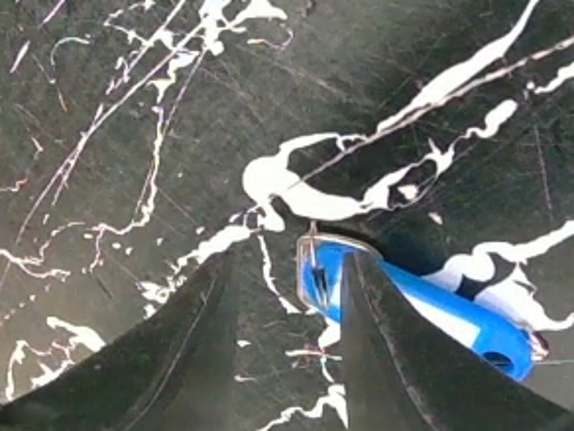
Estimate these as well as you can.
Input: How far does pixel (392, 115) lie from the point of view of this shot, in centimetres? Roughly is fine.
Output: About 14 cm from the camera.
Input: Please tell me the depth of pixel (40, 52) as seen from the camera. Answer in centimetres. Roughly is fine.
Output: Looks like 17 cm.
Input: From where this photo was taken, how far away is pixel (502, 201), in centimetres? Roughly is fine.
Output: 14 cm from the camera.
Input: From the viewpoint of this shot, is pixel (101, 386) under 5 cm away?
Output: No
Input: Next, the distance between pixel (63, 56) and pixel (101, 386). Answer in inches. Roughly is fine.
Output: That's roughly 4 in.
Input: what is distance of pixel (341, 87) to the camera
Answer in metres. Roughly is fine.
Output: It's roughly 0.14 m from the lens.
